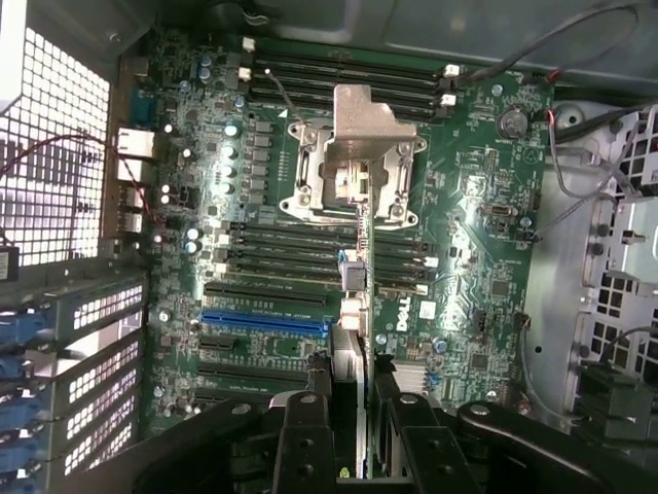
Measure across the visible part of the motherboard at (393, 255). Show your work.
Actual size ≈ 28.6 cm
Edge pixels: (150, 232), (529, 268)
Apparent size = sqrt((529 - 150)^2 + (268 - 232)^2) = 381 px
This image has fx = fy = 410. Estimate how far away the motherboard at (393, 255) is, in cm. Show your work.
Depth = focal length * actual size / apparent size = 410 * 28.6 / 381 = 30.8 cm
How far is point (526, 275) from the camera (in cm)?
30.9
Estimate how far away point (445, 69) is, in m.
0.281
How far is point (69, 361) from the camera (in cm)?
21.0
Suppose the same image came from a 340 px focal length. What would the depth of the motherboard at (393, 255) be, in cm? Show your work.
Depth = focal length * actual size / apparent size = 340 * 28.6 / 381 = 25.5 cm
